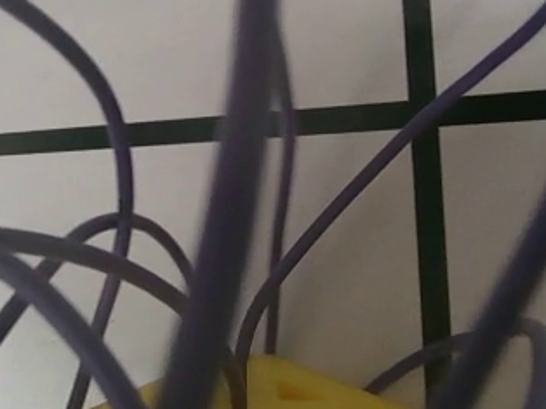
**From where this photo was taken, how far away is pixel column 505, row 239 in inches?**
3.8 inches

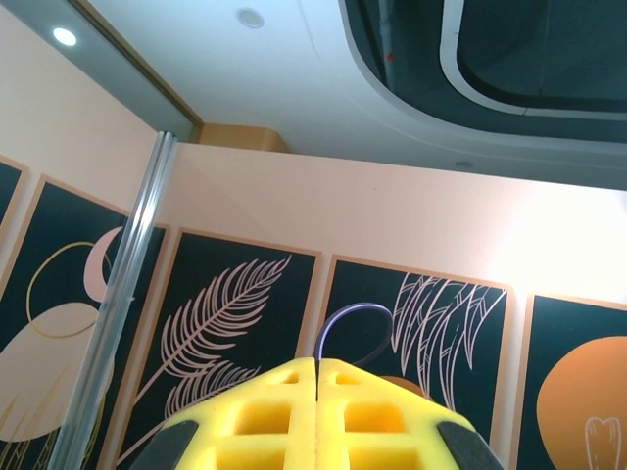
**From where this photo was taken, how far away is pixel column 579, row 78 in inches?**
81.8 inches

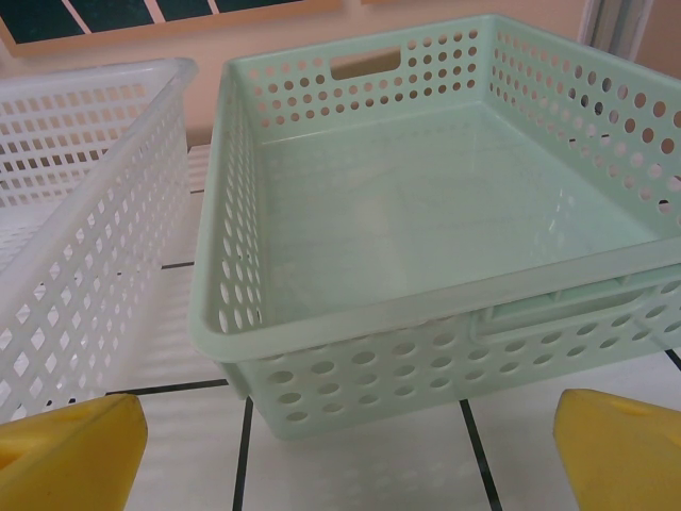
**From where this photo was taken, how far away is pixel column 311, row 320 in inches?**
5.0 inches

